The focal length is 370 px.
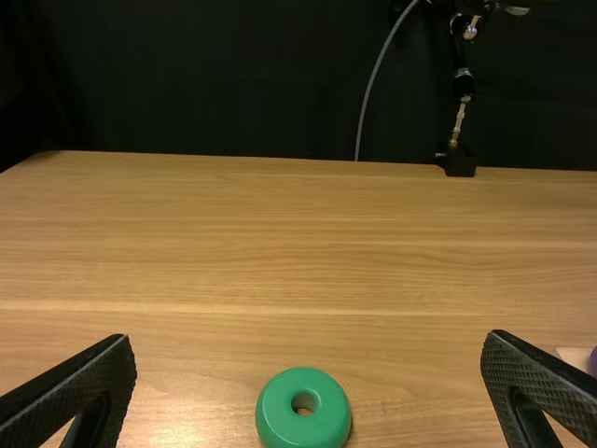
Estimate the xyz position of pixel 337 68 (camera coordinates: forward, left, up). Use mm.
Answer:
(631, -62, 267)

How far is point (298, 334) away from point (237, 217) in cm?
19.0

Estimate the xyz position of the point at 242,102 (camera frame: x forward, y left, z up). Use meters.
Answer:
(0.653, 0.107, 0.215)

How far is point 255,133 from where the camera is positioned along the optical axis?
0.682 metres

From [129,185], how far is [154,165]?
0.071 meters

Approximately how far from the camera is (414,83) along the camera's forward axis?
2.105ft

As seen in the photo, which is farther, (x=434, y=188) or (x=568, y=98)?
(x=568, y=98)

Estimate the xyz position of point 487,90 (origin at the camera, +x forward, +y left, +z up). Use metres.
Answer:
(0.681, -0.349, 0.249)

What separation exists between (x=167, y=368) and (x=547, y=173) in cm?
65.1

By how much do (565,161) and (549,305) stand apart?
21.89 inches

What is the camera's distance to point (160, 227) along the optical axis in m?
0.411

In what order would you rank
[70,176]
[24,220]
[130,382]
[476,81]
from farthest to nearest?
[476,81] → [70,176] → [24,220] → [130,382]

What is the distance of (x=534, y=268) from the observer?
380mm

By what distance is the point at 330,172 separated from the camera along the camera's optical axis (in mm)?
566

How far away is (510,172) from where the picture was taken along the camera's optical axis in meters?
0.609

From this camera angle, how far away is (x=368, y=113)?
669 millimetres

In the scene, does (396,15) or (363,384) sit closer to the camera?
(363,384)

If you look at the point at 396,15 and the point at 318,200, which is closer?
the point at 318,200

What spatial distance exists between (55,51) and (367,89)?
530mm

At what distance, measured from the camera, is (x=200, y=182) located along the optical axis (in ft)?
1.684

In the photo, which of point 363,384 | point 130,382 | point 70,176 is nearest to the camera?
point 130,382

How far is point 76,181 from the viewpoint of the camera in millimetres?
496

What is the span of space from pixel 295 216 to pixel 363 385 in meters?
0.235
